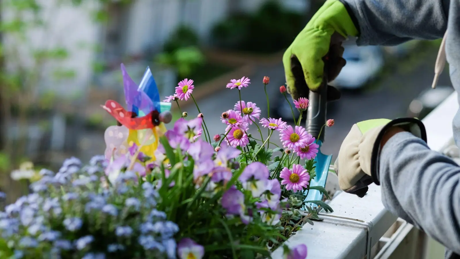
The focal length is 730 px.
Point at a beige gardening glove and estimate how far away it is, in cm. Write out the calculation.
Pixel: (368, 151)
Endpoints: (338, 184), (401, 118)
Apparent size = √((401 - 338)² + (184 - 118)²) = 91 px
Real size ≈ 12.8 cm
Depth = focal length · real size / apparent size = 730 · 12.8 / 91 = 102.7 cm
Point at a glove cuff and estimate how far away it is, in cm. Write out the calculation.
Pixel: (401, 123)
Endpoints: (370, 172), (415, 118)
Apparent size = √((415 - 370)² + (172 - 118)²) = 70 px
Real size ≈ 9.5 cm
Depth = focal length · real size / apparent size = 730 · 9.5 / 70 = 99.1 cm
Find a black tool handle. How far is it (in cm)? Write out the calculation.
Pixel: (317, 109)
Endpoints: (314, 137), (325, 60)
Apparent size = √((325 - 314)² + (137 - 60)²) = 78 px
Real size ≈ 13.7 cm
Depth = focal length · real size / apparent size = 730 · 13.7 / 78 = 128.2 cm
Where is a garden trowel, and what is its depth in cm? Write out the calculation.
Pixel: (315, 124)
Endpoints: (296, 57), (317, 205)
Apparent size = √((317 - 296)² + (205 - 57)²) = 149 px
Real size ≈ 26.5 cm
Depth = focal length · real size / apparent size = 730 · 26.5 / 149 = 129.8 cm
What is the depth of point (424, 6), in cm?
121.8
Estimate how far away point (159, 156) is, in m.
1.014
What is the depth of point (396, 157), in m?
0.942
